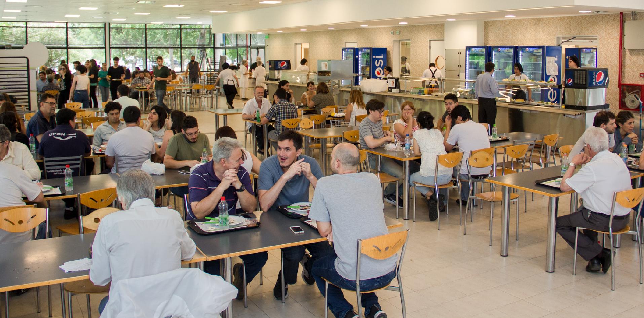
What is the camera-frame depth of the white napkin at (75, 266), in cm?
266.8
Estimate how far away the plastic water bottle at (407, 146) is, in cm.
568.4
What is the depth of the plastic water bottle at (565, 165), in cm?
486.3
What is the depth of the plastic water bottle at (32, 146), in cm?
610.5
